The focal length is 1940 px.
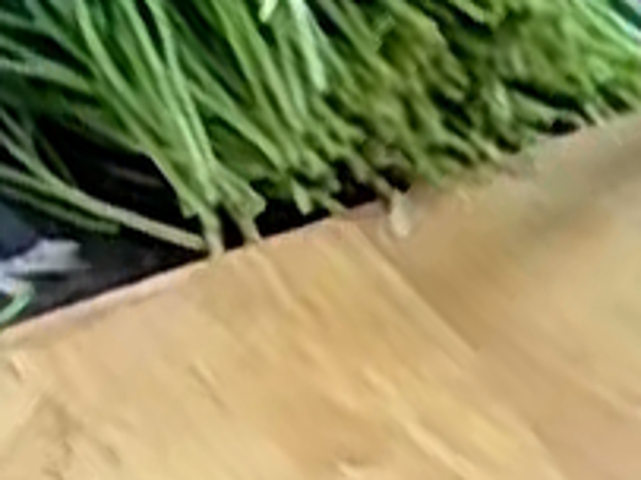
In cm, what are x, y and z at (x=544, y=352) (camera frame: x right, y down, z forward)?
(8.6, 4.3, 74.3)

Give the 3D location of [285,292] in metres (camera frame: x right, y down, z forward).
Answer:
(-0.014, 0.020, 0.763)

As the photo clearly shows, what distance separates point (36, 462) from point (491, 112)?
323mm

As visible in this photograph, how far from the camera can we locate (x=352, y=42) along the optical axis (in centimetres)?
81.4

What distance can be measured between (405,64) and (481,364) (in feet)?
0.520

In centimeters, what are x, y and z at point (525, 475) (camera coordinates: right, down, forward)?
(7.1, 8.2, 67.2)

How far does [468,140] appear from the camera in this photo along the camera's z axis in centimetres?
88.8

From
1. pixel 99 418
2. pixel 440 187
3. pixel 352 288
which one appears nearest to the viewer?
pixel 99 418

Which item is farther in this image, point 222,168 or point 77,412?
point 222,168

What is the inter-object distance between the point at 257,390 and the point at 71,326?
0.077 m

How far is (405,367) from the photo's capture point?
0.724m

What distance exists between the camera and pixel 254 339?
730 millimetres

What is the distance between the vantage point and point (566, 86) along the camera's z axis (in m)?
0.924

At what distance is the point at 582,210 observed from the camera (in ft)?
2.757

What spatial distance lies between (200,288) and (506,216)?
0.158m

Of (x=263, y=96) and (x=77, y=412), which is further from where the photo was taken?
(x=263, y=96)

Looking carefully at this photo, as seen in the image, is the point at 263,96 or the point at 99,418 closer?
the point at 99,418

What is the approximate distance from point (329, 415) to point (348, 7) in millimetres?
203

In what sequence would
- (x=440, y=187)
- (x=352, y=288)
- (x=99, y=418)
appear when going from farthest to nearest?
1. (x=440, y=187)
2. (x=352, y=288)
3. (x=99, y=418)

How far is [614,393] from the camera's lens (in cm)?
72.5

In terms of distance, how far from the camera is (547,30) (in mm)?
879

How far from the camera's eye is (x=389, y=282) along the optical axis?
0.772 metres

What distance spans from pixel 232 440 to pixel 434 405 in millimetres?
78
